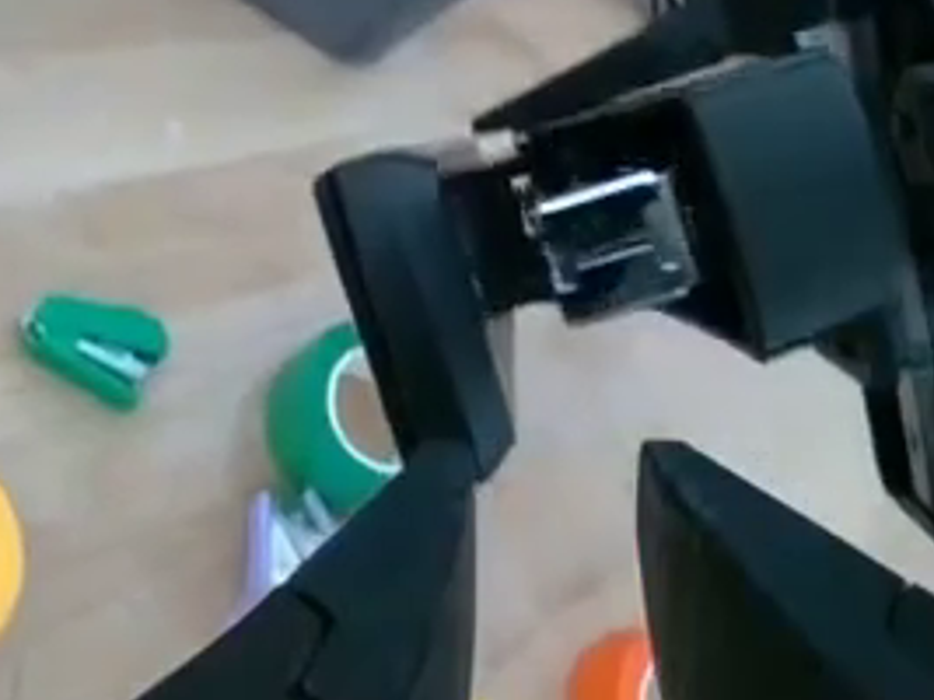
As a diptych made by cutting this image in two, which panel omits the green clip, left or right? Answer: Right
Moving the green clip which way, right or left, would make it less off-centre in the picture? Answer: Right
